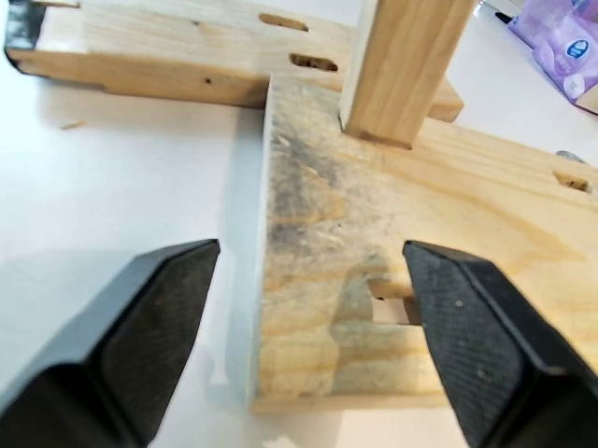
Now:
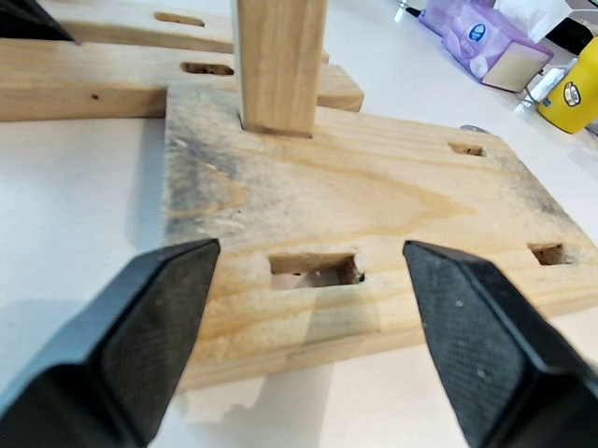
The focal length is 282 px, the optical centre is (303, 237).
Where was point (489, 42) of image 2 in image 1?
[590, 61]
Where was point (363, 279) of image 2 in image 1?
hidden
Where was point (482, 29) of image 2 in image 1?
[584, 46]
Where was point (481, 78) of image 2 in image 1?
[575, 99]
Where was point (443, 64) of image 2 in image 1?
[535, 79]
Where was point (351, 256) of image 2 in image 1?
hidden
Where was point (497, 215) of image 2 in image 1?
out of view
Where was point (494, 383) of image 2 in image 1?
on the gripper
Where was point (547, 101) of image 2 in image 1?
out of view
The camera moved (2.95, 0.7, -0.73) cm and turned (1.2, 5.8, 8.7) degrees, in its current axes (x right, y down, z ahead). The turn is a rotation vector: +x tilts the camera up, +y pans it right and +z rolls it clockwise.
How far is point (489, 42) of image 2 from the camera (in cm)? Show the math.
Same point in image 1: (590, 61)
Lens distortion: too large to triangulate
Estimated depth ≈ 38.4 cm
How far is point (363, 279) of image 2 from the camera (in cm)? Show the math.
Same point in image 1: hidden, so can't triangulate
Estimated depth ≈ 11.4 cm
